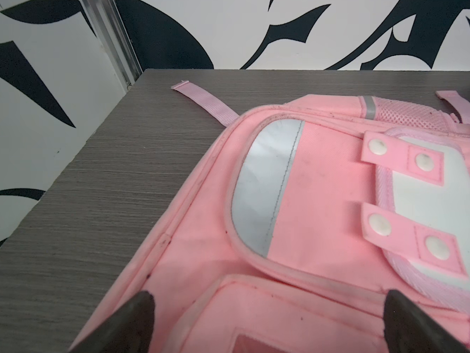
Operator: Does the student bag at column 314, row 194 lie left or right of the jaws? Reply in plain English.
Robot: The lateral correction needed for the student bag at column 314, row 194 is to the right.
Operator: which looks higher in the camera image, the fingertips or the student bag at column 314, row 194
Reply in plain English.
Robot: The student bag at column 314, row 194 is higher in the camera image.
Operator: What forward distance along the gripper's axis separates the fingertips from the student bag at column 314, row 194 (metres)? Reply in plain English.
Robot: Projected onto the approach axis, the distance from the fingertips to the student bag at column 314, row 194 comes to 0.078 m.
